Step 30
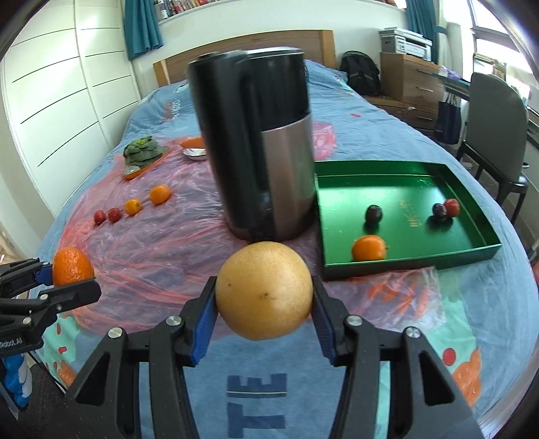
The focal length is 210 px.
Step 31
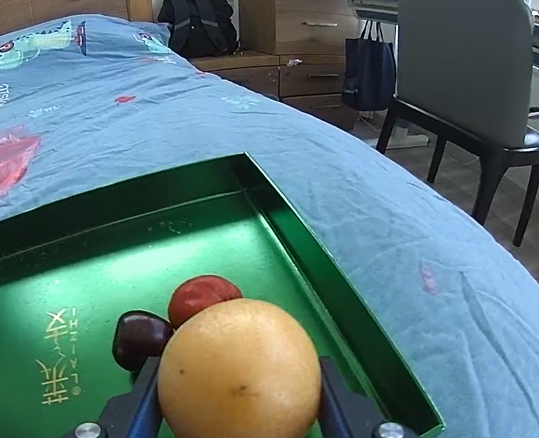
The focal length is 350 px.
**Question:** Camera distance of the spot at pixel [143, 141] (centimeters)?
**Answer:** 37.6 cm

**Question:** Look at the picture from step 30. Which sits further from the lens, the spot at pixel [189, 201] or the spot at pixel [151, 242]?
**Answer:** the spot at pixel [189, 201]

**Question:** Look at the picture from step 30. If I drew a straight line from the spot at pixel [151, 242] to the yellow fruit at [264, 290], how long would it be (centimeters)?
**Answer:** 29.2 cm

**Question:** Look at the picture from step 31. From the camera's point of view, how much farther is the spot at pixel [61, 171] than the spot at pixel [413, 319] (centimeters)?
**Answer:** 16.2 cm

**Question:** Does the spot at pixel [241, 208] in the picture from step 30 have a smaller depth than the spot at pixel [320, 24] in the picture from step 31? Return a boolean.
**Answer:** true

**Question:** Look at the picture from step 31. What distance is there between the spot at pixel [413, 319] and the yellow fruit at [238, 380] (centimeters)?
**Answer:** 11.7 cm

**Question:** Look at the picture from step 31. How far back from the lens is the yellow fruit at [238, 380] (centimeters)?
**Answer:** 7.9 cm

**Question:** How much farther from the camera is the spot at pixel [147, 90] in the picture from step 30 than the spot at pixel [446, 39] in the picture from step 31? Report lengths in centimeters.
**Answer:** 74.6 cm

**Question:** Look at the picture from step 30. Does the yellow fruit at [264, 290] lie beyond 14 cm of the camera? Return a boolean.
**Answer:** false

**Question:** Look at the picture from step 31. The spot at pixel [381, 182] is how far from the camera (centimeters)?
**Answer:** 27.7 cm

